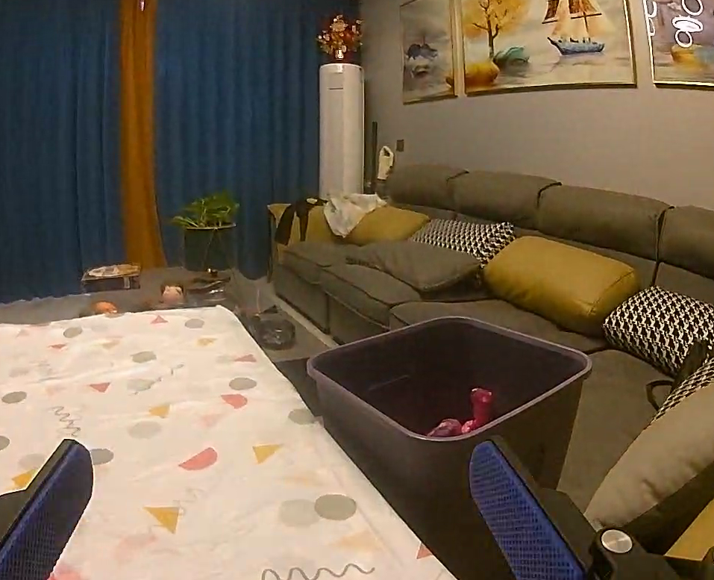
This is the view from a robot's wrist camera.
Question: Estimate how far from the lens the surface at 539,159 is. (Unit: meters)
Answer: I'd estimate 2.204 m.

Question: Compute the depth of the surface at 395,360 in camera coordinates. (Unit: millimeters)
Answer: It's about 551 mm away.

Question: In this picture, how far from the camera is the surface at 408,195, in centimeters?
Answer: Looks like 292.1 cm.

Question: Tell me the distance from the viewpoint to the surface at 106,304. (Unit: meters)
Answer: Its depth is about 1.306 m.

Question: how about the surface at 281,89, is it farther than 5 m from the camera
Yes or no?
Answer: no

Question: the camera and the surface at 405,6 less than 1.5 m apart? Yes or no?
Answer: no

